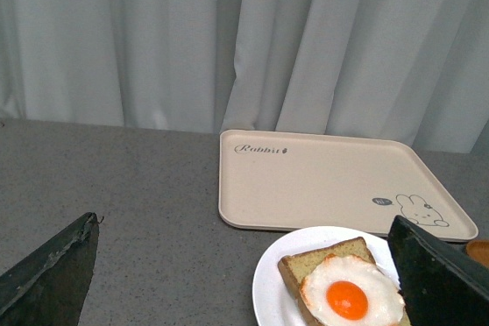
The plate seen at <274, 297> left of the gripper?

no

I want to point straight at the plate seen at <274, 297>. In my camera view, up or down? Answer in a sentence.

That's a move down.

